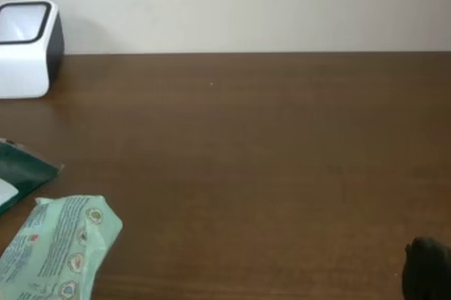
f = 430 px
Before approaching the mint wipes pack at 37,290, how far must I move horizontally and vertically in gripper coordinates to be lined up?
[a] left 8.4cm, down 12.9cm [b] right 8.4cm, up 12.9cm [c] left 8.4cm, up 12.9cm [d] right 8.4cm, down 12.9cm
a

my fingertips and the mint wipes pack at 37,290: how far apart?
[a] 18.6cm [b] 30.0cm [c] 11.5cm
a

